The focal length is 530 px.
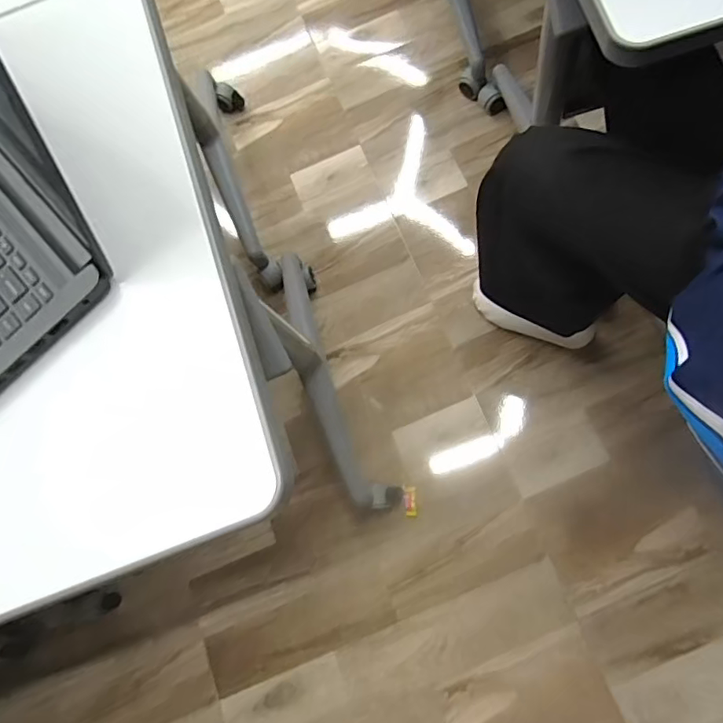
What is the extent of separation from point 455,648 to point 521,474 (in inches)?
11.80

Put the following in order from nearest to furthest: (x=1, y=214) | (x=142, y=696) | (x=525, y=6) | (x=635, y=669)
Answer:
(x=1, y=214)
(x=635, y=669)
(x=142, y=696)
(x=525, y=6)

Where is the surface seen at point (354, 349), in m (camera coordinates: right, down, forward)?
(-0.005, -0.026, 1.021)

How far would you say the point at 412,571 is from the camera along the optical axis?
2.983 feet

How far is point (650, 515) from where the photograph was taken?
85.1 centimetres

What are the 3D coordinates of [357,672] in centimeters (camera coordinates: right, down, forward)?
(0.2, 50.1, 88.0)

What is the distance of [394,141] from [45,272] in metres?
0.88

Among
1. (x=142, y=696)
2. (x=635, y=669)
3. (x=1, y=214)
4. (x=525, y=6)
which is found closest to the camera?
(x=1, y=214)

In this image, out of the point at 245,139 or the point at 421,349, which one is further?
the point at 245,139

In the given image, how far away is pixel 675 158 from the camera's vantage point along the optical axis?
473mm

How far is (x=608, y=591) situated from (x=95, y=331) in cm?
83.3

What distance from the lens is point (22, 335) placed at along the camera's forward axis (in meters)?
0.40

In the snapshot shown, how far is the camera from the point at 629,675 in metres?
0.82

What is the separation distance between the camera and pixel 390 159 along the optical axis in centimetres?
111.4

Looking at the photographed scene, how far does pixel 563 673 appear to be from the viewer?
0.82 meters

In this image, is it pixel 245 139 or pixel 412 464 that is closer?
pixel 412 464

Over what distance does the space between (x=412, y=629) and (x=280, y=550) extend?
259mm

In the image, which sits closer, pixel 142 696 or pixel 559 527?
pixel 559 527

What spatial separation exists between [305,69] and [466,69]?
1.272 feet

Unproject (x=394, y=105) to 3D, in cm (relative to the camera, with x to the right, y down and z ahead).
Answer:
(8.3, -56.7, 113.6)

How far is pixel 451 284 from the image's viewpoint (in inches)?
39.40

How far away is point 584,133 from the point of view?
49.9 centimetres

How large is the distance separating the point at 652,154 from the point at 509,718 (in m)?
0.84
